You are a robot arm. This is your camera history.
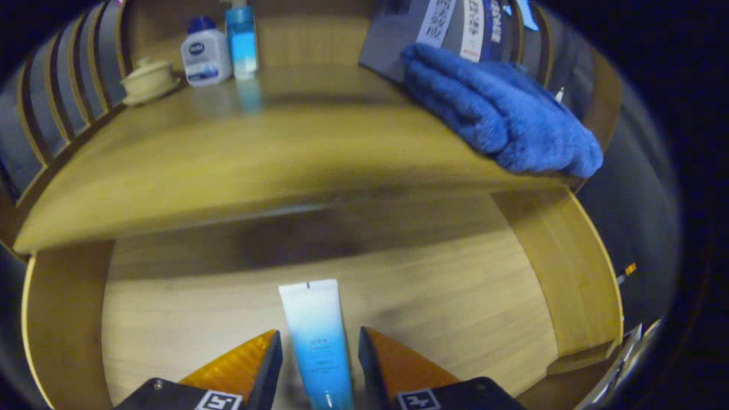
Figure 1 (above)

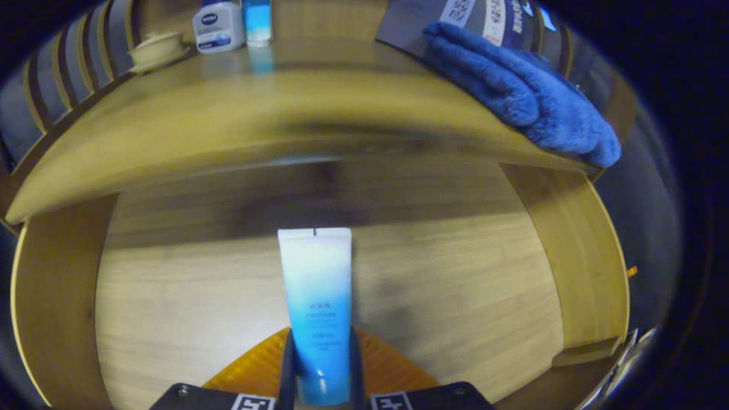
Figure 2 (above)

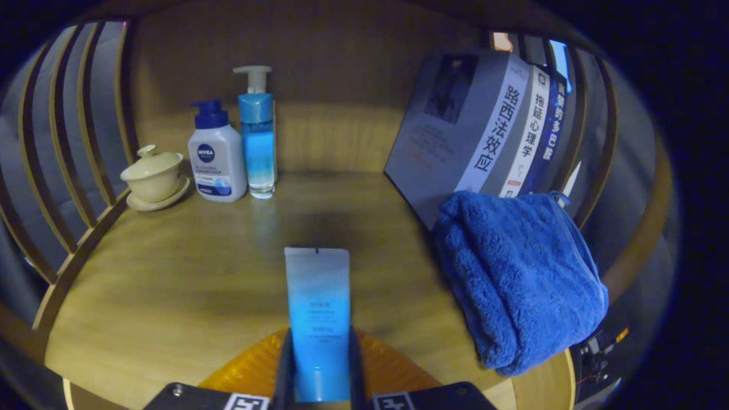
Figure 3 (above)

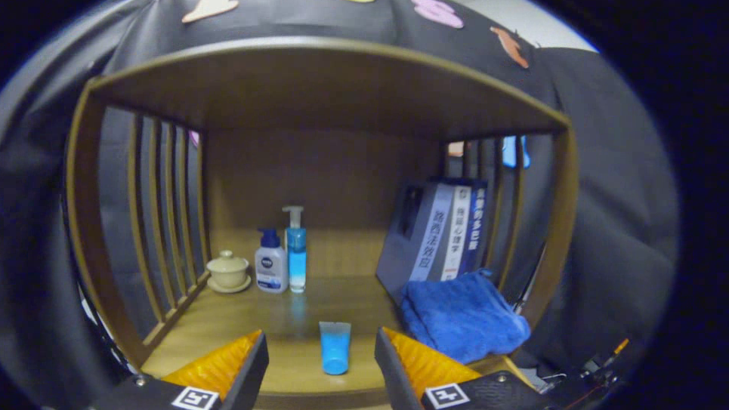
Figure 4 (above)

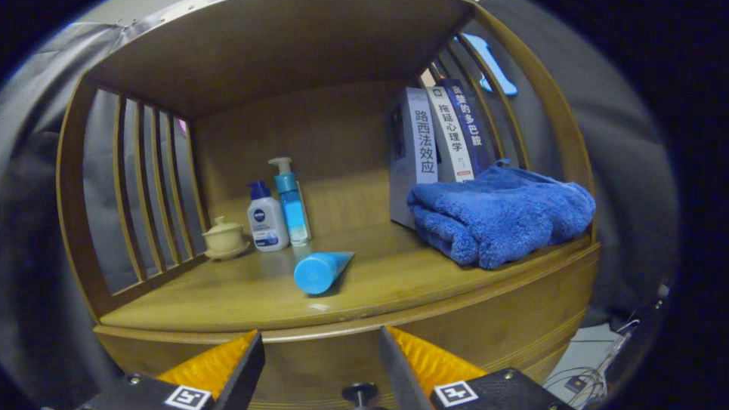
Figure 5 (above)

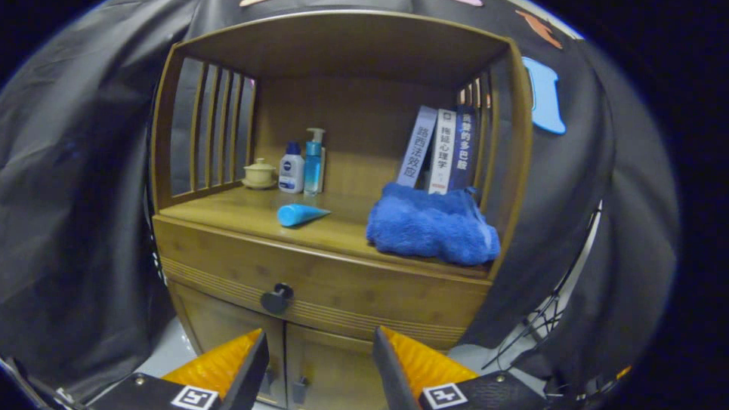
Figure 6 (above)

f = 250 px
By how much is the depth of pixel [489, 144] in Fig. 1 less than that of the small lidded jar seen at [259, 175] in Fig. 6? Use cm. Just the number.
41.3

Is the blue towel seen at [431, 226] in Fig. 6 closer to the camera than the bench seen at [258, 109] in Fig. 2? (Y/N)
N

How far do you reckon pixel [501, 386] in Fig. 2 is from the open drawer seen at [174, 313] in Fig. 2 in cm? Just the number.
28.6

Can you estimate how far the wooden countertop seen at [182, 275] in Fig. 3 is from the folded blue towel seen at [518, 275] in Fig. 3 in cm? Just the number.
26.1

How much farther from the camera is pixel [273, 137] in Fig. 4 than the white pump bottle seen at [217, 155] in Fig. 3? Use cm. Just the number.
24.7

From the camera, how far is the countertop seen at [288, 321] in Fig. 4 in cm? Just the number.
33.6

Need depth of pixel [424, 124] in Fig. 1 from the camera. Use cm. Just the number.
19.7

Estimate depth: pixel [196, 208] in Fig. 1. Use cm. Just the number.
9.9

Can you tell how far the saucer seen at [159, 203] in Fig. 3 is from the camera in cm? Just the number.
22.1

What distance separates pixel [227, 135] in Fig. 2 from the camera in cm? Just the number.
9.6

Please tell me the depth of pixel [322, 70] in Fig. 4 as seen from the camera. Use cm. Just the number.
22.3

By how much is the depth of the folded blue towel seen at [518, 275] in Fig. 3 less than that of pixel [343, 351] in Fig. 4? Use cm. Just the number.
10.4

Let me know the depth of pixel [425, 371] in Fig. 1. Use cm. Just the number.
8.1

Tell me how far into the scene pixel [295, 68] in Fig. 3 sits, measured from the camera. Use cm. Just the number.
26.6

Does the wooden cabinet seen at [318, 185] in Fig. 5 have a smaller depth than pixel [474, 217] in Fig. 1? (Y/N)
N

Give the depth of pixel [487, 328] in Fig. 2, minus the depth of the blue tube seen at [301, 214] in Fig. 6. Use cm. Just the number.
-18.9

